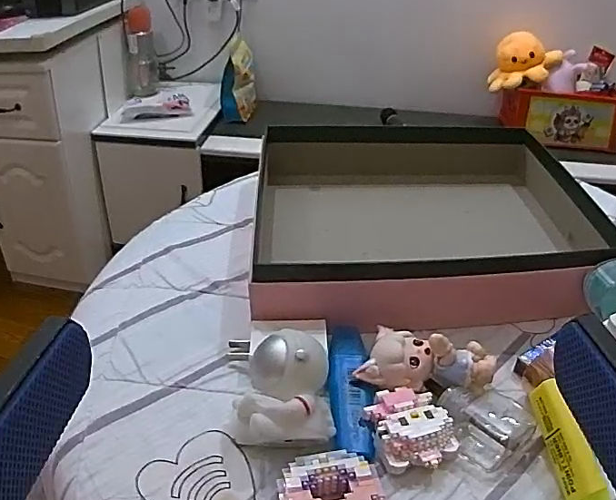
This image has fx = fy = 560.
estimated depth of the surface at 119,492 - 0.276 m.
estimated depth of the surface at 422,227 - 0.499 m.
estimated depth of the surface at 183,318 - 0.398 m.
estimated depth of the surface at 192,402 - 0.335 m.
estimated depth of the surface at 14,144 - 1.238 m.
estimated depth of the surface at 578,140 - 1.372 m.
